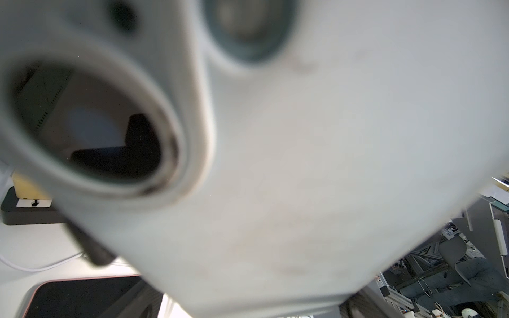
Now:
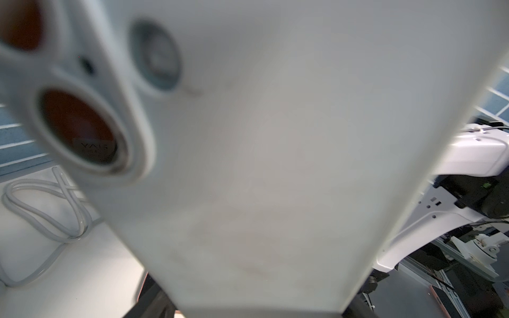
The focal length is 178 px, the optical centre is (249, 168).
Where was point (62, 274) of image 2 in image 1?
out of view
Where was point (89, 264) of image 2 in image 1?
out of view
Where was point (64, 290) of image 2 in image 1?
out of view
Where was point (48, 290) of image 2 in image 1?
out of view
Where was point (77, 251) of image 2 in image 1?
out of view
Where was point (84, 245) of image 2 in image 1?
out of view
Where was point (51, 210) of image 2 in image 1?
out of view
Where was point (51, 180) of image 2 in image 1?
out of view
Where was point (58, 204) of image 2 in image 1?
out of view
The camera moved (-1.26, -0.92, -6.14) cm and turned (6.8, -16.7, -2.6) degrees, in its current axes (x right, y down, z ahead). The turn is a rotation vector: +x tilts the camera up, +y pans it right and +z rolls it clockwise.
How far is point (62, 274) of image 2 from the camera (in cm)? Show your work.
Match in image 1: out of view, so can't triangulate
Depth by eye ≈ 28.3 cm
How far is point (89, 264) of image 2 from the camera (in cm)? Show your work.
Match in image 1: out of view, so can't triangulate
Depth by eye ≈ 30.5 cm
